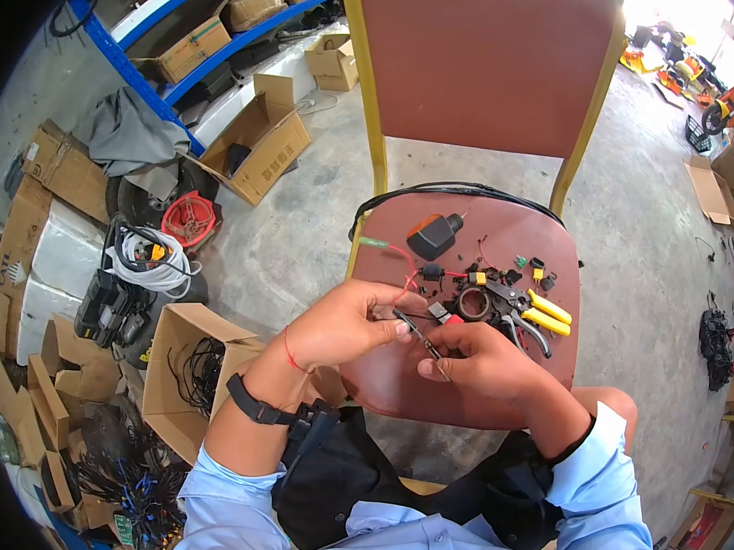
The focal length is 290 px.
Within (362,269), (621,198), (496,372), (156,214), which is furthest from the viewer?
(156,214)

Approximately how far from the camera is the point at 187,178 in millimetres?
1020

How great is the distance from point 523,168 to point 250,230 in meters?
1.123

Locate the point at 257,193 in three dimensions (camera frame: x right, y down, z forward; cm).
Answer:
(-44.7, -32.9, 106.2)

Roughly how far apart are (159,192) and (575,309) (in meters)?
1.470

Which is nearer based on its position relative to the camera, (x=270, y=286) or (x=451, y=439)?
(x=451, y=439)

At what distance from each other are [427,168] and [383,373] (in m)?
0.841

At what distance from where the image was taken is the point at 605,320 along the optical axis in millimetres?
717

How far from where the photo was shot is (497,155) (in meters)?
0.962

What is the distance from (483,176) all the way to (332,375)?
34.37 inches

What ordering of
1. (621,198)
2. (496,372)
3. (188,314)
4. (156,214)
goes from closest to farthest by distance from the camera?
(496,372) < (188,314) < (621,198) < (156,214)

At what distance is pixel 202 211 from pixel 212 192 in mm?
99

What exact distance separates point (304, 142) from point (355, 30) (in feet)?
2.935

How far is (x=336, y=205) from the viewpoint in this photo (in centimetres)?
102.7

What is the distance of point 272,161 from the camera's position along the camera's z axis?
1.031 metres

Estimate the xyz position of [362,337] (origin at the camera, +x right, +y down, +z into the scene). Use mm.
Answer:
(-5, 57, 255)

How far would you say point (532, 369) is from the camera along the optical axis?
24.1 centimetres

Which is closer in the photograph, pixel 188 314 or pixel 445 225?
pixel 445 225

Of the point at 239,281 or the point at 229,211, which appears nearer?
the point at 239,281

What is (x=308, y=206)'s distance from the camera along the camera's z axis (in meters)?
1.053

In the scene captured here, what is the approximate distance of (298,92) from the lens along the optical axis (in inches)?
48.59

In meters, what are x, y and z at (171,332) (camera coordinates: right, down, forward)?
(-0.633, 0.178, 0.739)

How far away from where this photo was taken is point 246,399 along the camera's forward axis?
25.0 centimetres
